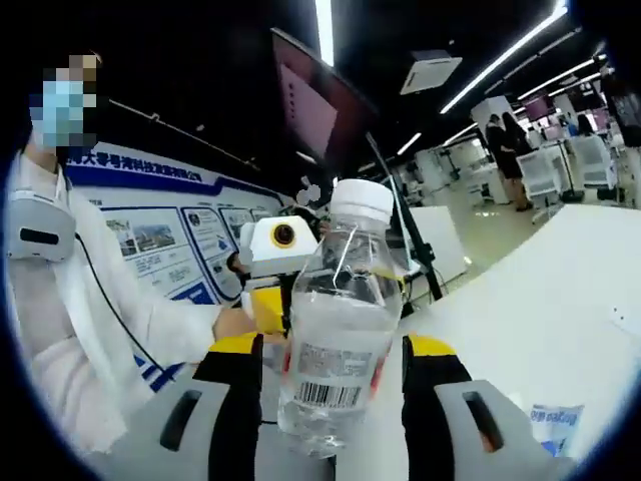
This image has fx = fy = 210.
The camera depth at the surface at (306, 134) is 73.7cm.
The camera depth at the surface at (475, 159) is 393.8cm.
The camera depth at the surface at (463, 359) is 32.3cm.
The camera depth at the surface at (480, 283) is 52.4cm.
The camera depth at the surface at (347, 234) is 9.5cm.
